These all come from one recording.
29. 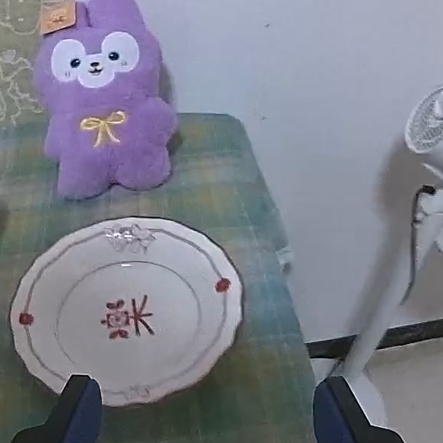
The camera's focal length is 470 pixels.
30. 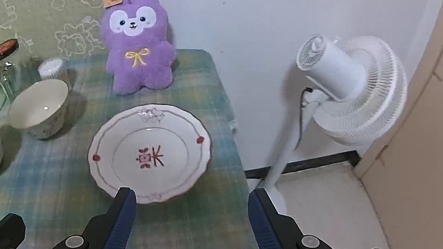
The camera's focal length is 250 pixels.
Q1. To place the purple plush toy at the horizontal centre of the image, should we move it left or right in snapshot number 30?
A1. right

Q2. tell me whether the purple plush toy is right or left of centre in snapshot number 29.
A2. left

